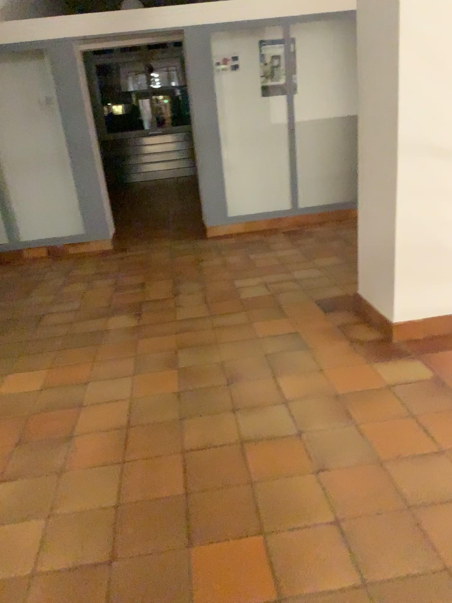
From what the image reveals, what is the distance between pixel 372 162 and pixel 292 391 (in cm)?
137

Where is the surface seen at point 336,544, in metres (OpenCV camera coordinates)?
(0.36, 0.80, 1.59)

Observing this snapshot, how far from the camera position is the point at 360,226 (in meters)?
3.09

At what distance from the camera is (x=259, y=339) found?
3.06 m

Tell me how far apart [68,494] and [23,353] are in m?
1.51

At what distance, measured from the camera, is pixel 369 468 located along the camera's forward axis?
74.9 inches

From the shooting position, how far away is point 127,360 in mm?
2967

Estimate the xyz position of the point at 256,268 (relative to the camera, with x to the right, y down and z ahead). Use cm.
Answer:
(28, -23, 441)

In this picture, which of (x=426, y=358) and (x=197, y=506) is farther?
(x=426, y=358)

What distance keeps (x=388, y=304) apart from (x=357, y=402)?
78cm

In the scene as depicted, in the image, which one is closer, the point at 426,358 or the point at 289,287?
the point at 426,358

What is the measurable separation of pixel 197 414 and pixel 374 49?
1.99 metres

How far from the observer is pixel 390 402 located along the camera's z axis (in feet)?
7.52

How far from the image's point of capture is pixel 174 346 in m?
3.09

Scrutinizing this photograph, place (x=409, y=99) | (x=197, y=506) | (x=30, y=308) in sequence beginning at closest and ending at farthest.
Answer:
(x=197, y=506)
(x=409, y=99)
(x=30, y=308)

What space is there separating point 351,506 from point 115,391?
4.56 ft

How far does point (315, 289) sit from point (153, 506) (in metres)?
2.29

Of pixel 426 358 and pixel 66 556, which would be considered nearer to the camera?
pixel 66 556

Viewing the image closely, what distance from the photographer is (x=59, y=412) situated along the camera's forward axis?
2.51 metres

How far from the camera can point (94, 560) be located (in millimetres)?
1631

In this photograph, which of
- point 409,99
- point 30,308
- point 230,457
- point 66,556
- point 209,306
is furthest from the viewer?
point 30,308

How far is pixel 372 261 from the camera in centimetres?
306

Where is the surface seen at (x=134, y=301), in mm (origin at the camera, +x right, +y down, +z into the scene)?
(-717, 52, 3934)
